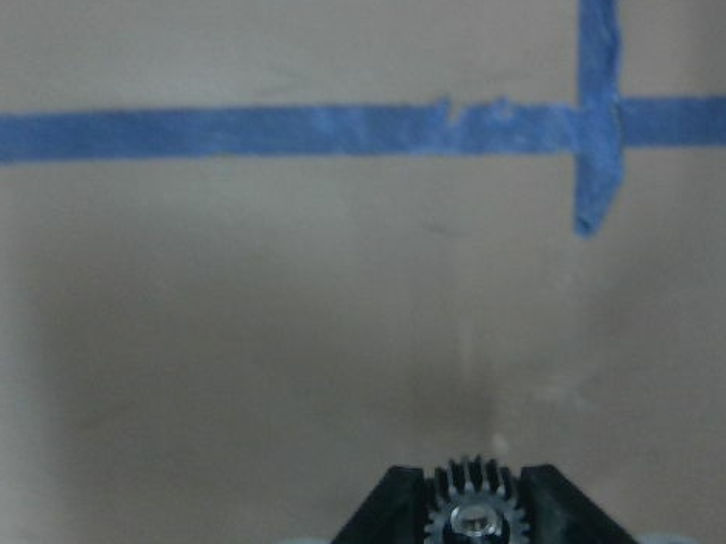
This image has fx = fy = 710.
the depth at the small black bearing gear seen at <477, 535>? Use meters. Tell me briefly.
Approximately 0.146 meters.

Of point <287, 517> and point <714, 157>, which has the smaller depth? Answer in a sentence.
Point <714, 157> is nearer the lens.

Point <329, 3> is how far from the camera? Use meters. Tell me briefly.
0.153 meters.

